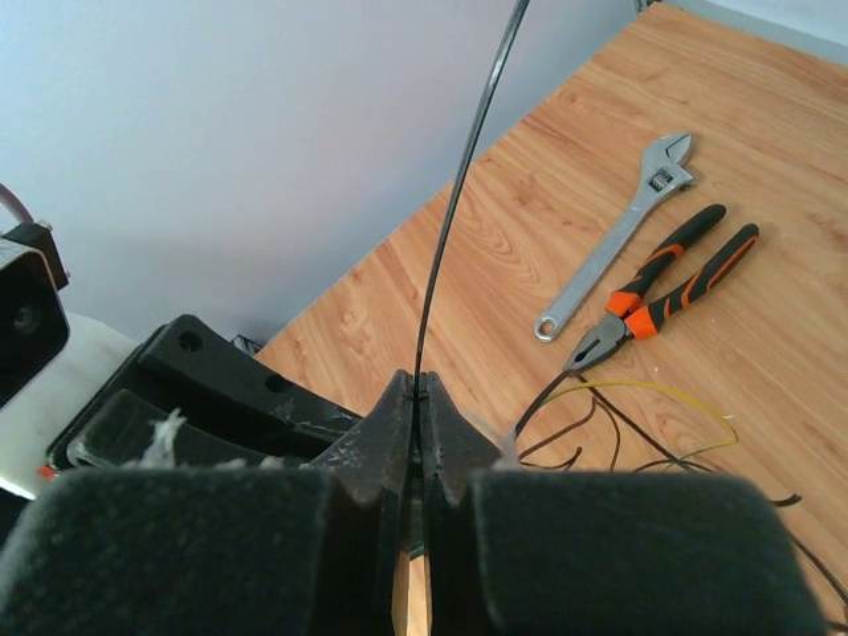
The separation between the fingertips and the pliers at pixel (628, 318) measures 0.35 m.
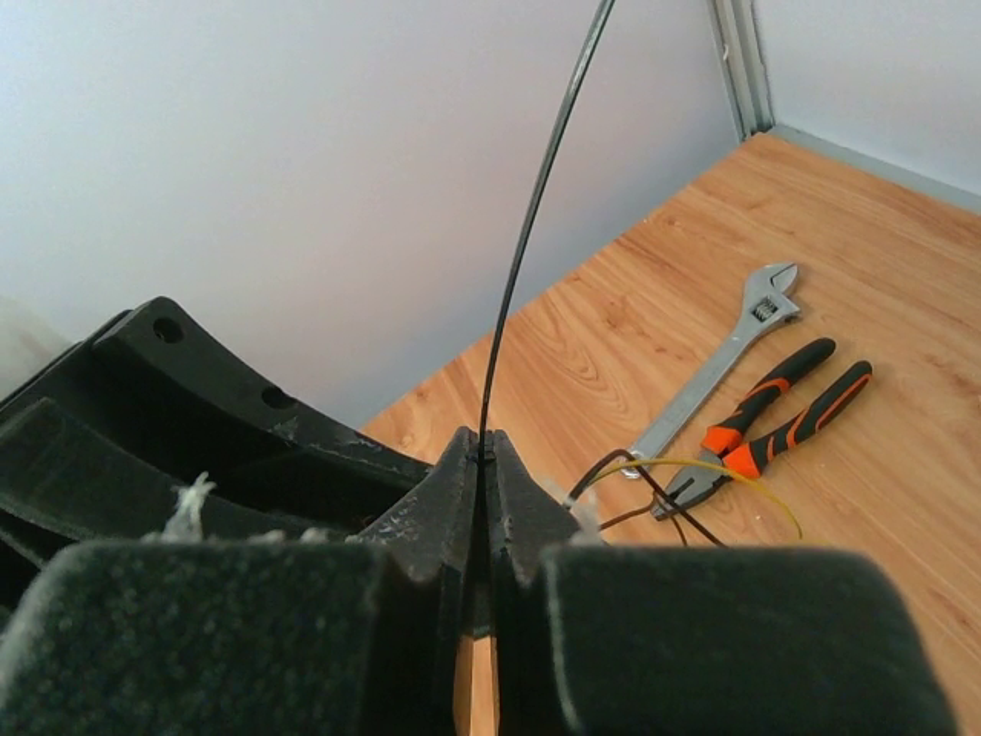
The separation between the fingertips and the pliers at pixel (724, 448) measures 0.37 m.
